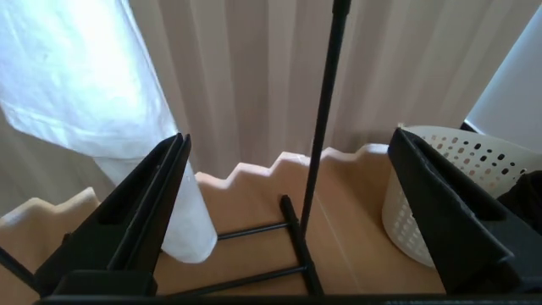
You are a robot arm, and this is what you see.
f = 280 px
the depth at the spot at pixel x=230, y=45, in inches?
32.6 inches.
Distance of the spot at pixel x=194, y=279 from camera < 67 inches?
Yes.
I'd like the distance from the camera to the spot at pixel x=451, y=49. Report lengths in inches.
39.7 inches.
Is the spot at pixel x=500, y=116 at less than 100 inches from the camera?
Yes.
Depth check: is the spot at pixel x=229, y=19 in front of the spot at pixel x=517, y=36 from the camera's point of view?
Yes.
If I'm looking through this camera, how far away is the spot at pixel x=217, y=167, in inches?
43.0 inches.
